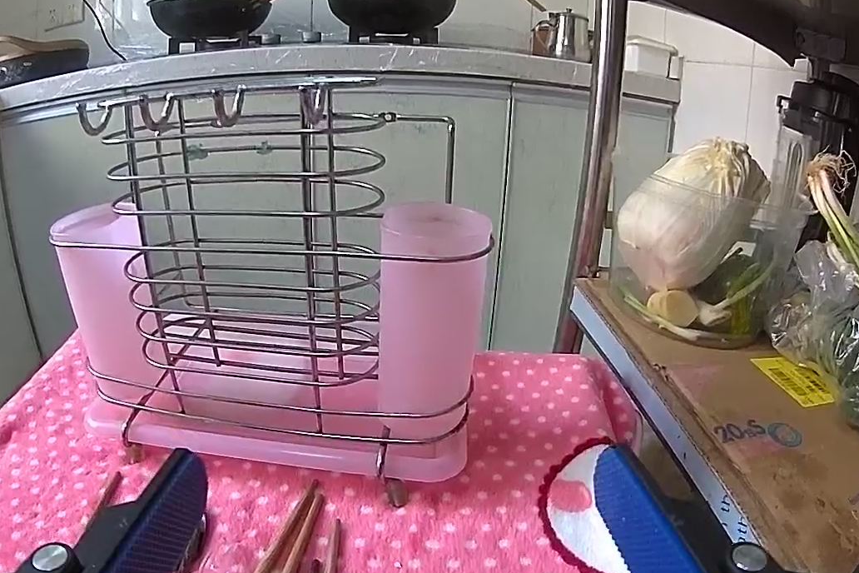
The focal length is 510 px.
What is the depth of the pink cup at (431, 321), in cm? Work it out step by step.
Actual span ≈ 5.4 cm
Endpoints: (380, 318), (480, 324)
Span in pixels = √((480 - 380)² + (324 - 318)²) = 100 px
Distance = focal length · actual span / span in pixels = 510 · 5.4 / 100 = 27.5 cm
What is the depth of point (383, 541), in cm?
27.7
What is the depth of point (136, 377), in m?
0.319
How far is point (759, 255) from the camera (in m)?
0.421
